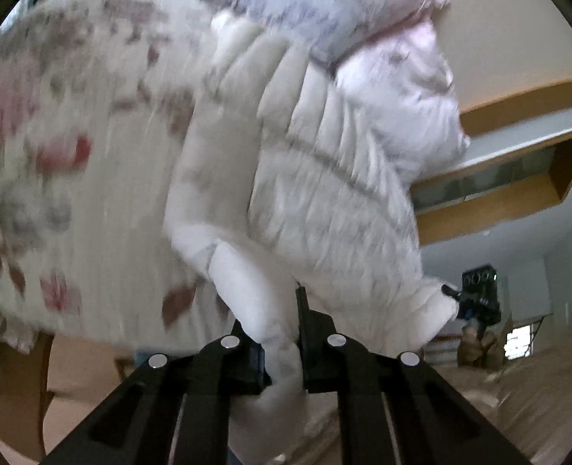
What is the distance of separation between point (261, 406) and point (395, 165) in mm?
741

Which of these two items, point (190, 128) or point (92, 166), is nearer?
point (92, 166)

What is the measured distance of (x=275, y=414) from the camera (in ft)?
0.225

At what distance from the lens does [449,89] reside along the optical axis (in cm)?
44.9

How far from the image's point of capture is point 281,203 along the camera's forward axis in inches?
8.38

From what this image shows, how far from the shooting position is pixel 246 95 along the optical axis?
20.1cm

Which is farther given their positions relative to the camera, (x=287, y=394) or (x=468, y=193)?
(x=468, y=193)

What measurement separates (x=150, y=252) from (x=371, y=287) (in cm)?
26.7

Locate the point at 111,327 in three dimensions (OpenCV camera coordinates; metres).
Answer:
(-0.102, 0.055, 0.105)

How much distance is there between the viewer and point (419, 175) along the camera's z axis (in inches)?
28.22

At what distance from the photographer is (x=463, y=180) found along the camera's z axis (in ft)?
4.609

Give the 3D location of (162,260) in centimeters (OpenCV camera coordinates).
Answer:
(-8.2, 1.9, 14.2)

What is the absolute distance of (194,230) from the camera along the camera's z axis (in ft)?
0.452

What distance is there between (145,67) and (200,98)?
0.069 m

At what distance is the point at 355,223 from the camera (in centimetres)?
30.4

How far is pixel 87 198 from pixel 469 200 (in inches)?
85.42

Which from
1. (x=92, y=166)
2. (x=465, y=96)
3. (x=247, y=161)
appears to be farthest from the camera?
(x=465, y=96)

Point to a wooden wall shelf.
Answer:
(516,170)
